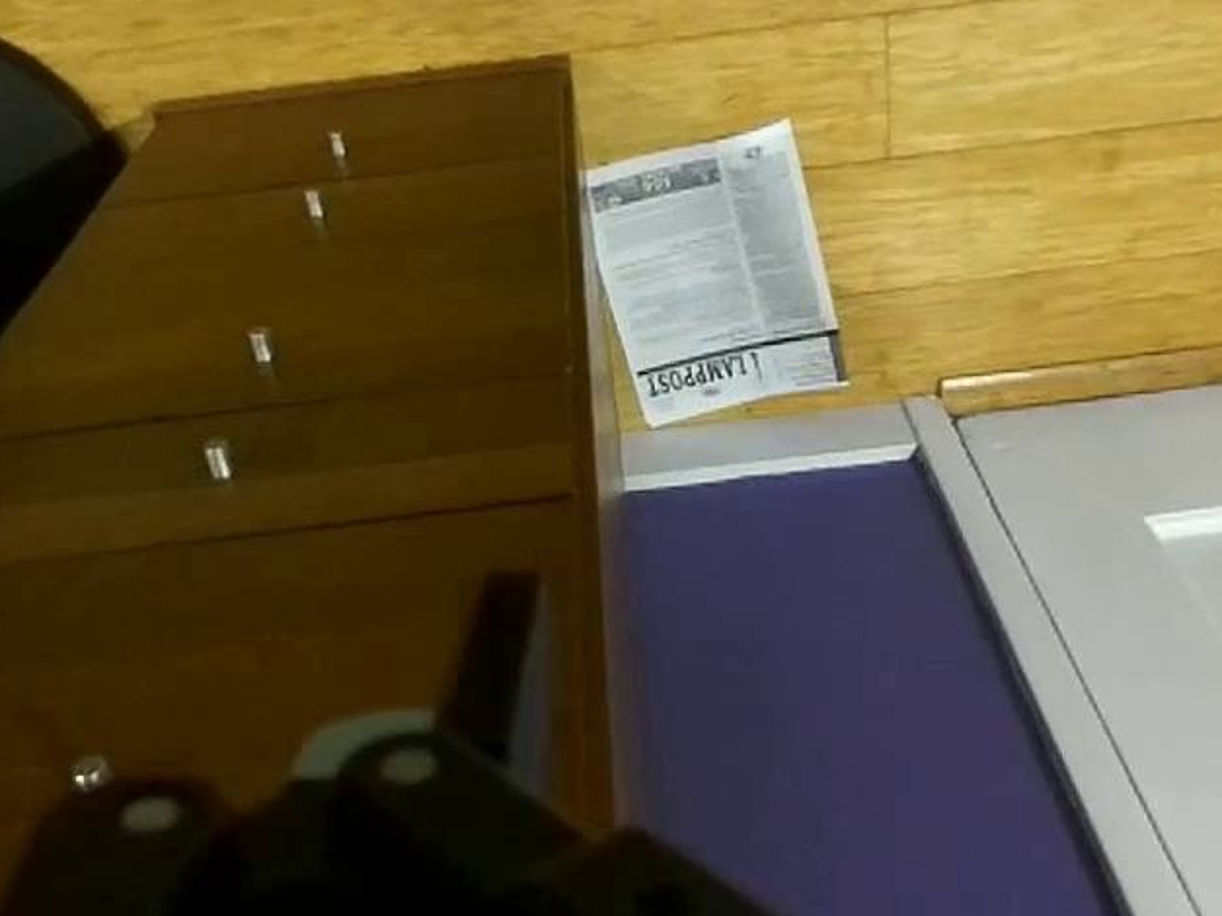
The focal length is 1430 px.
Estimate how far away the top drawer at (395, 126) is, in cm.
115.6
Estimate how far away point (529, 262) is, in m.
0.898
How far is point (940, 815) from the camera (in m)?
1.021
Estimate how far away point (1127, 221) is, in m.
1.417
